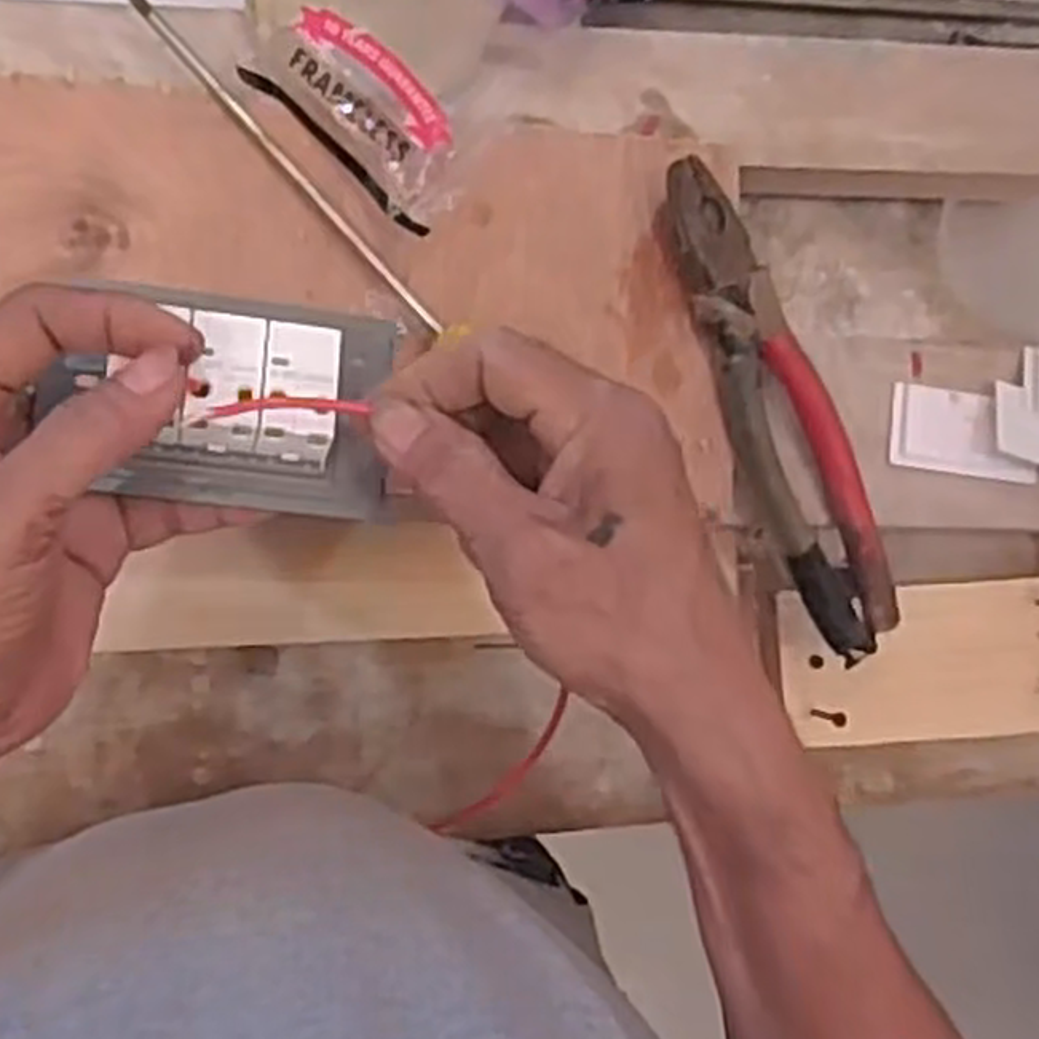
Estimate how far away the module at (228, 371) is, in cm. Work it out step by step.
Edges: (29, 415), (378, 454)
Physical size across the line of sight ≈ 11.3 cm
Size in the image = √((378 - 29)² + (454 - 415)²) = 351 px
Focal length ≈ 1210 px
Depth = focal length × physical size / size in the image = 1210 × 11.3 / 351 = 39.0 cm
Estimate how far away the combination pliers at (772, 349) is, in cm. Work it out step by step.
Edges: (671, 164), (875, 647)
Physical size across the line of sight ≈ 23.3 cm
Size in the image = √((875 - 671)² + (647 - 164)²) = 524 px
Depth = focal length × physical size / size in the image = 1210 × 23.3 / 524 = 53.8 cm
